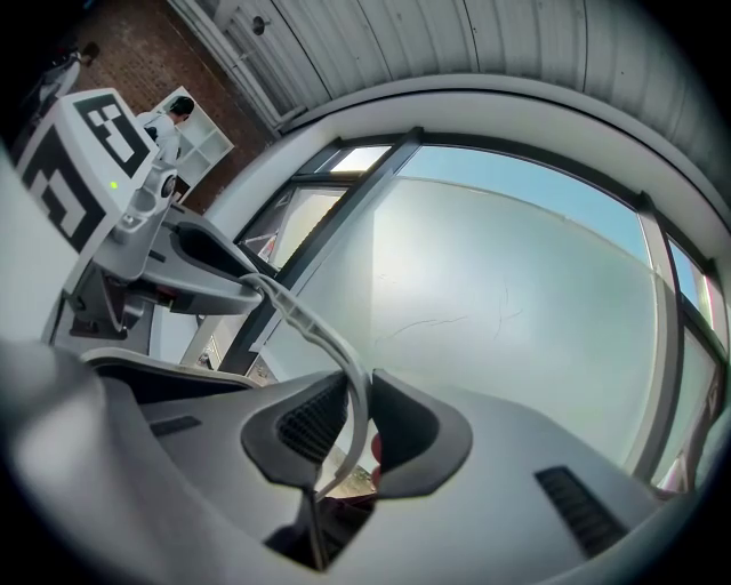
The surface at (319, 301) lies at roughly 756 mm from the camera.
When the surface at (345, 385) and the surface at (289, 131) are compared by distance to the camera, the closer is the surface at (345, 385).
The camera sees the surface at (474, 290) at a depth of 526 mm.
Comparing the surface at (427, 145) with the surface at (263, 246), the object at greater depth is the surface at (263, 246).
